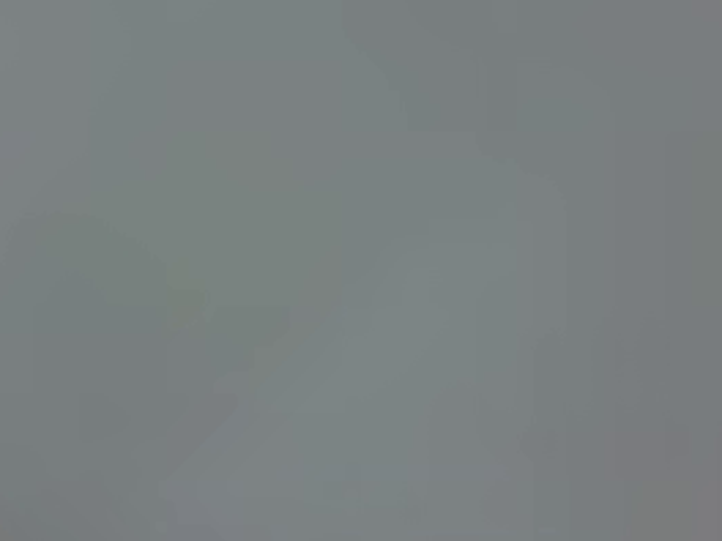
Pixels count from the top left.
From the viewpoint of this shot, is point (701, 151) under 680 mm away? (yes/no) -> yes
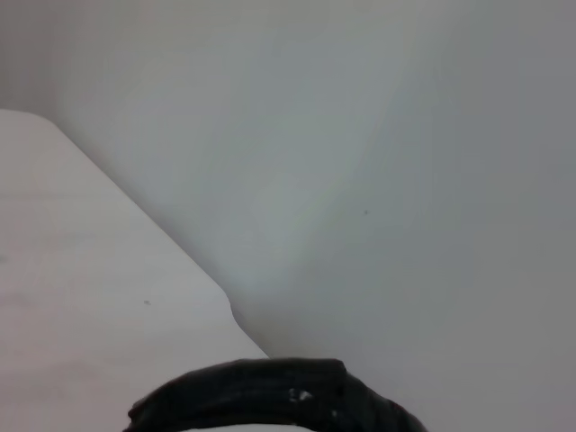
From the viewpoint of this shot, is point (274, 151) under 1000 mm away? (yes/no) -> yes
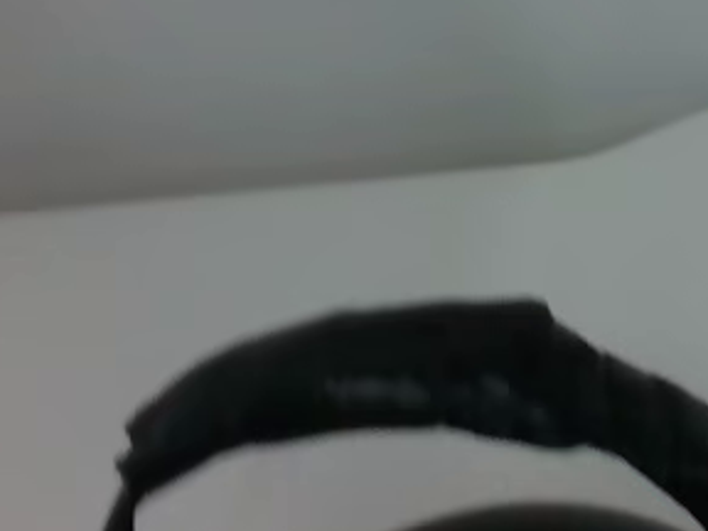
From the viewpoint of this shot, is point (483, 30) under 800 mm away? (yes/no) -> yes
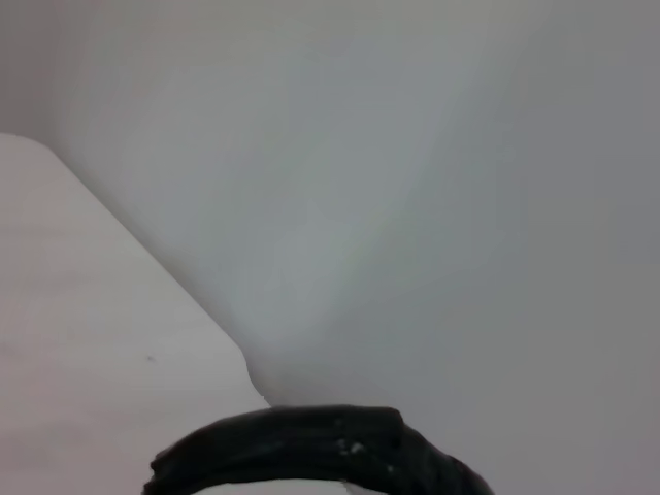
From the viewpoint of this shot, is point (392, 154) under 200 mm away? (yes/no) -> no
